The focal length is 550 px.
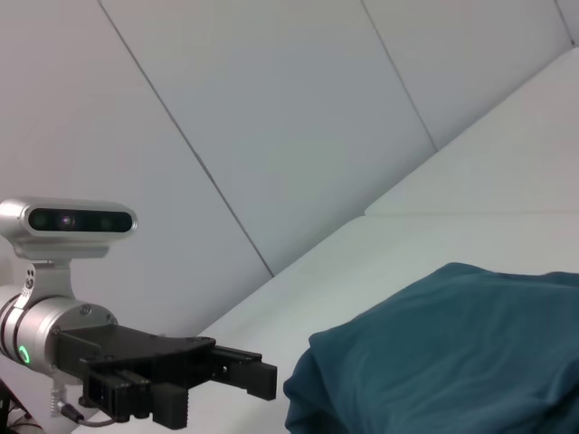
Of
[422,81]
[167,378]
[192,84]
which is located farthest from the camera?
[422,81]

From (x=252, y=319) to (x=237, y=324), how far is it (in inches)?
1.22

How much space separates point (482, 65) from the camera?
1.056m

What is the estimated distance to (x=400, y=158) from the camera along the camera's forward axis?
3.375 ft

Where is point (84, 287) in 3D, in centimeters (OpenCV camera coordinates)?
(-31.8, 10.2, 83.8)

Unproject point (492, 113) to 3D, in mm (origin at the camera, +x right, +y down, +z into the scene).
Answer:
(373, -201, 1040)

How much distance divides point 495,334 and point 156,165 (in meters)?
0.651

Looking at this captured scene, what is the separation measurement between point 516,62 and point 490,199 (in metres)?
0.525

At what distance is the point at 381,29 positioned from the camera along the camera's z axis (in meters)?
0.979

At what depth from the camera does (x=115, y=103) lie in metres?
0.842

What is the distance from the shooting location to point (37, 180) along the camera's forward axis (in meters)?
0.803

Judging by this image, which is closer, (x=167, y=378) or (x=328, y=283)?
(x=167, y=378)

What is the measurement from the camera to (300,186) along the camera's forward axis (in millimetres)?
968

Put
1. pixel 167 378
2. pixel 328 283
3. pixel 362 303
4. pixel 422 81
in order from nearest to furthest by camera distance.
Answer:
1. pixel 167 378
2. pixel 362 303
3. pixel 328 283
4. pixel 422 81

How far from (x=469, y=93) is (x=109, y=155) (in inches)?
26.29

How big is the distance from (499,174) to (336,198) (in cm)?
32.4

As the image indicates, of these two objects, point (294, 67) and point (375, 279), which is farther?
point (294, 67)

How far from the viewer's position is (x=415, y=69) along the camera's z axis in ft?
3.320

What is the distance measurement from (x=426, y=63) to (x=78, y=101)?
1.995ft

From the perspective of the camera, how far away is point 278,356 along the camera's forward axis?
24.27 inches

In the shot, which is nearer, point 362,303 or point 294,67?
point 362,303

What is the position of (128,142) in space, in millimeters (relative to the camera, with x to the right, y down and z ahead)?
(-256, -120, 854)

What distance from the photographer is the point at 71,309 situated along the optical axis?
0.430 metres
